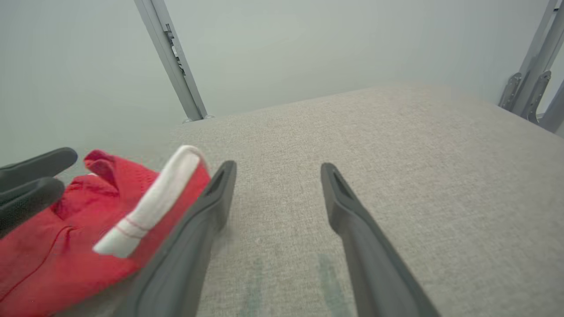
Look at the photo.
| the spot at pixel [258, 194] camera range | 198 mm |
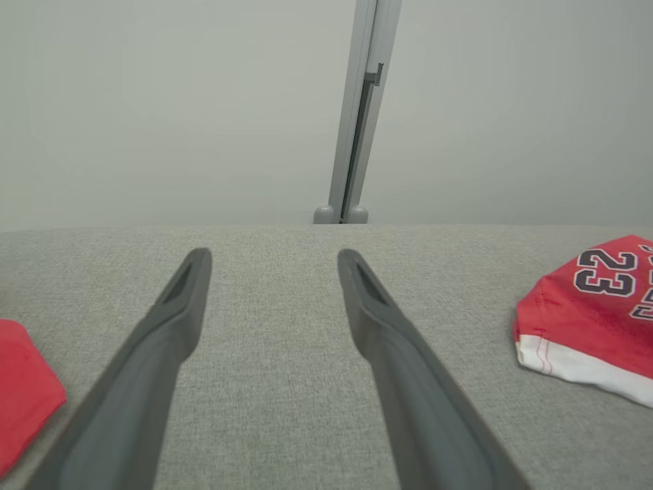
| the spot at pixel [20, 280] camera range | 234 mm |
